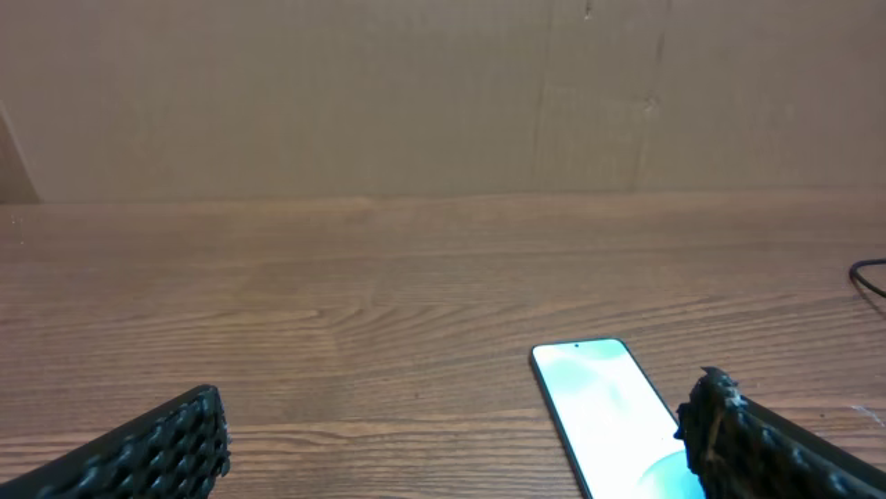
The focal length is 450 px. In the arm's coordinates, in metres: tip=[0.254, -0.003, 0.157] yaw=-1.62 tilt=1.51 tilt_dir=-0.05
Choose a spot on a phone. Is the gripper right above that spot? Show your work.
Phone: at (611, 413)
Spot straight below the gripper: below the picture
Error right in the picture ≈ 0.114 m
Error up in the picture ≈ 0.139 m
Picture right, in the arm's axes = (cos(yaw), sin(yaw)) = (cos(-1.62), sin(-1.62)) = (-0.049, -0.999)
Picture up, in the arm's axes = (-sin(yaw), cos(yaw)) = (0.999, -0.049)
Move = error right * picture right + error up * picture up = 0.114 * (-0.049, -0.999) + 0.139 * (0.999, -0.049) = (0.133, -0.121) m
New position = tip + move = (0.254, -0.003) + (0.133, -0.121) = (0.387, -0.124) m
Distance to move = sqrt(0.133^2 + (-0.121)^2) = 0.180 m
Lined up (within 0.02 m)? 0.180 >= 0.02, so no
